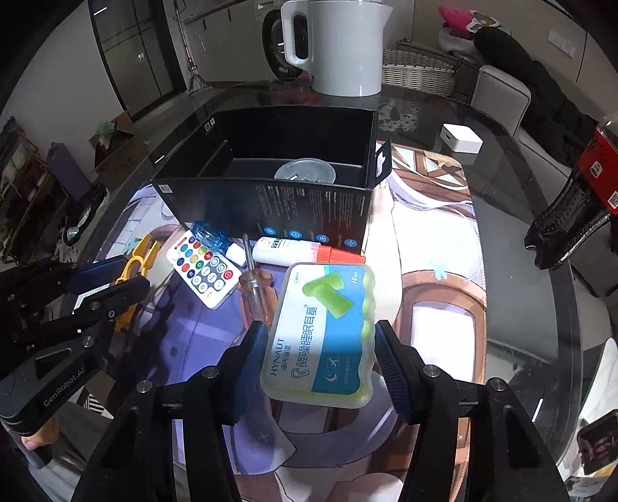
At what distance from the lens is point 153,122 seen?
1.447m

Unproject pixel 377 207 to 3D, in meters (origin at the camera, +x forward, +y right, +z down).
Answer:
(0.215, 0.054, -0.056)

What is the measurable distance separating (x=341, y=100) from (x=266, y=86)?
21.6 centimetres

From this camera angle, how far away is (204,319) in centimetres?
17.0

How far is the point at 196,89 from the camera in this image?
5.284ft

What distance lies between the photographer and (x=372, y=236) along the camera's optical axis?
0.200 m

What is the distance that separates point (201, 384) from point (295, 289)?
0.073 metres

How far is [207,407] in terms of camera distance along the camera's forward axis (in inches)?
2.18

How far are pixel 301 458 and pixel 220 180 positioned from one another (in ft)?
0.640

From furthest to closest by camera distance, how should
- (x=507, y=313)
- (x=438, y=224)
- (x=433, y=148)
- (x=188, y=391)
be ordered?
(x=433, y=148)
(x=438, y=224)
(x=507, y=313)
(x=188, y=391)

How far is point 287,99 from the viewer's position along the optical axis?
1.211 feet

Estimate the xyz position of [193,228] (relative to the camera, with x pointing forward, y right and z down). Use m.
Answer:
(0.180, -0.108, -0.034)

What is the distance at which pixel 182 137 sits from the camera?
343 mm

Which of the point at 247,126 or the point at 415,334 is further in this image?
the point at 247,126

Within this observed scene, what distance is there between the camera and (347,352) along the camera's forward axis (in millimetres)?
101

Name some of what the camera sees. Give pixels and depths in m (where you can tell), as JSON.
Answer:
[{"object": "table", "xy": [541, 309]}, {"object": "earplug case", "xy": [325, 340], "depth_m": 0.107}, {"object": "black box", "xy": [270, 201], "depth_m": 0.152}]

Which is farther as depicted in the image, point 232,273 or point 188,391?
point 232,273

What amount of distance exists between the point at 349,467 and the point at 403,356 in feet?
0.346
